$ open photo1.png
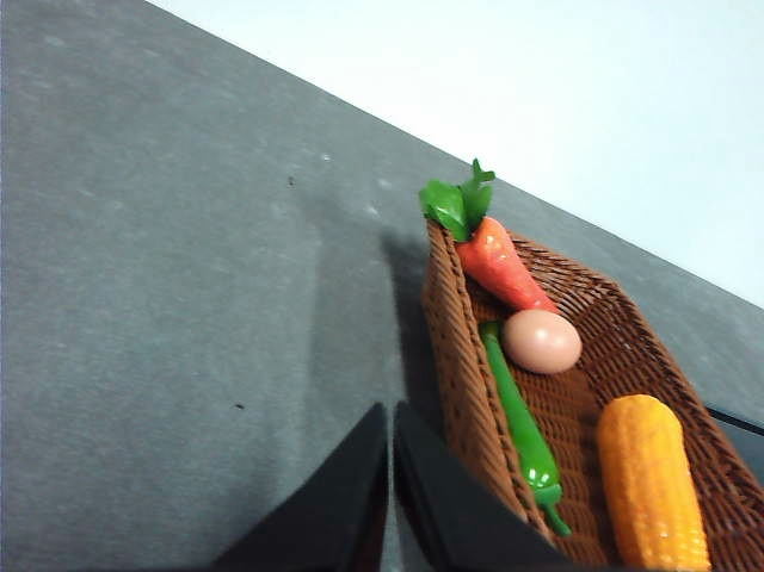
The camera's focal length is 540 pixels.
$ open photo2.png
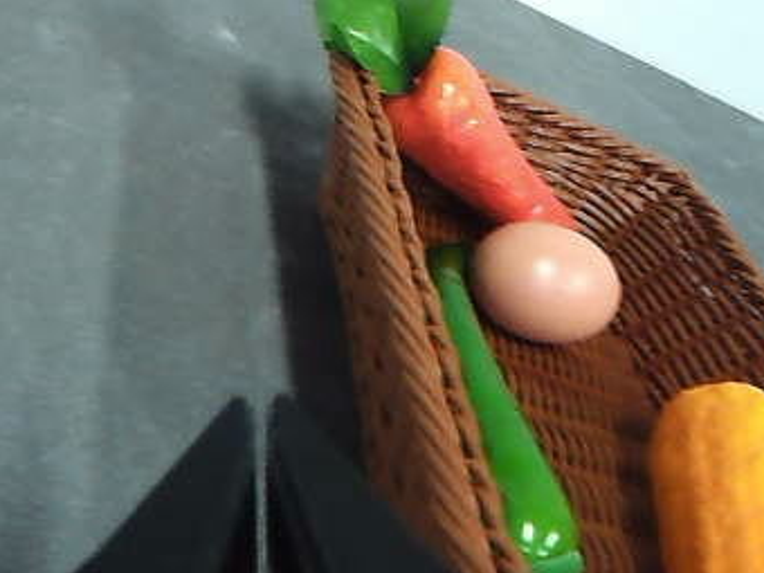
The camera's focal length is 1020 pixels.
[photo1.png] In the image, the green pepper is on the right.
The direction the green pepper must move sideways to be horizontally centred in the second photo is left.
